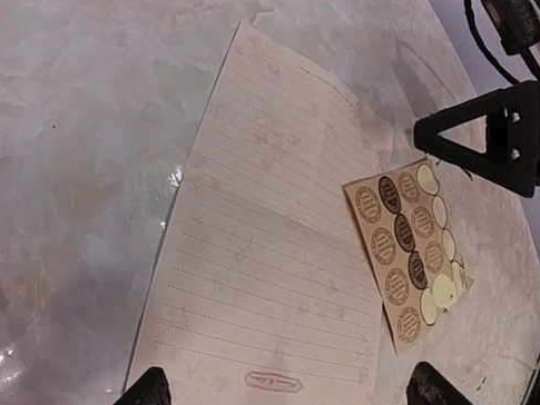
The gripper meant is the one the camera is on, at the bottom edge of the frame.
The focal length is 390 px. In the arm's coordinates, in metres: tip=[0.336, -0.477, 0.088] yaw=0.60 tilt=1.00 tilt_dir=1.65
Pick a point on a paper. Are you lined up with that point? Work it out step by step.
Paper: at (264, 309)
Where the gripper would land, going straight down: (179, 365)
Gap right in the picture: about 0.043 m
Gap up in the picture: about 0.026 m
Picture right, in the arm's axes = (cos(yaw), sin(yaw)) = (cos(0.60), sin(0.60)) = (0.825, 0.565)
Picture up, in the arm's axes = (-sin(yaw), cos(yaw)) = (-0.565, 0.825)
Move = gap right * picture right + gap up * picture up = 0.043 * (0.825, 0.565) + 0.026 * (-0.565, 0.825) = (0.021, 0.046) m
New position = tip + move = (0.336, -0.477) + (0.021, 0.046) = (0.357, -0.431) m
Length of the move = sqrt(0.021^2 + 0.046^2) = 0.051 m
Lined up (within 0.02 m)? 0.051 >= 0.02, so no
